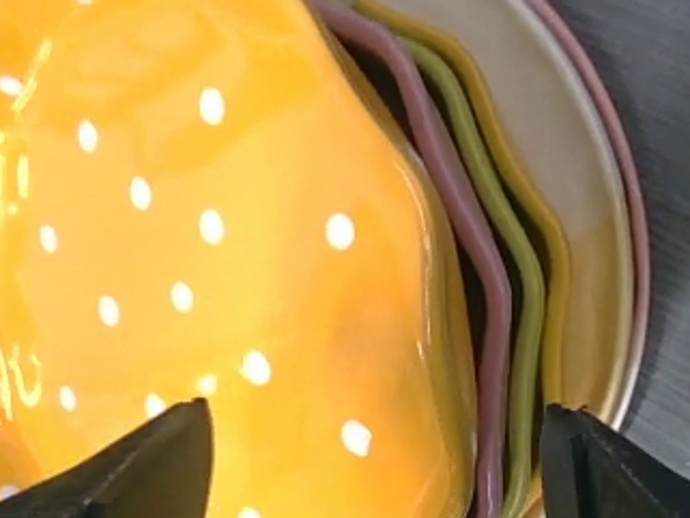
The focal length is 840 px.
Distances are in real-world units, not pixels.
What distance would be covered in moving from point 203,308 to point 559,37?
0.110m

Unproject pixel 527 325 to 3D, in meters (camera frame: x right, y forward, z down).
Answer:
(0.041, 0.185, 0.015)

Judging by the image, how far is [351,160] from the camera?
16.4 cm

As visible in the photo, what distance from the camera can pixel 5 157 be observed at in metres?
0.249

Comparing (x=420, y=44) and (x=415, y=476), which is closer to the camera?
(x=415, y=476)

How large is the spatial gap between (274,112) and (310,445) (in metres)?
0.073

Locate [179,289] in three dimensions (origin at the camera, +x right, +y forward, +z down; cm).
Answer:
(-4.0, 21.0, 0.8)

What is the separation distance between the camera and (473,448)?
0.164 metres

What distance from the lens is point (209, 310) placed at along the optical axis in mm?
204

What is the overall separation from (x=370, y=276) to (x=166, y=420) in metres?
0.052

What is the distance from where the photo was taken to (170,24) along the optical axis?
0.194 meters

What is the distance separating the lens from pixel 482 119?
204mm

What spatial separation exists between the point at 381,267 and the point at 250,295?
0.131ft

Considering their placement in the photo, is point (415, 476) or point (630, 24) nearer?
point (415, 476)

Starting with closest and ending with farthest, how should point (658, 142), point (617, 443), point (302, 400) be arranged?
point (617, 443)
point (302, 400)
point (658, 142)

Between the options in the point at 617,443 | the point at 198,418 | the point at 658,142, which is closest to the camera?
the point at 617,443

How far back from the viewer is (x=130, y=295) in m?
0.223

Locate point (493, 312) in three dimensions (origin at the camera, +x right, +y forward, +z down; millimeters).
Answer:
(30, 168, 11)

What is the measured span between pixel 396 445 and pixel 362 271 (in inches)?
1.43

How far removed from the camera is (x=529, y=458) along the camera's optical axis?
196mm

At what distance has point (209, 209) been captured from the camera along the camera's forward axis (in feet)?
0.652

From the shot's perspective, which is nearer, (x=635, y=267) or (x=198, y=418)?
(x=198, y=418)

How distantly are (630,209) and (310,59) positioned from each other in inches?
3.61
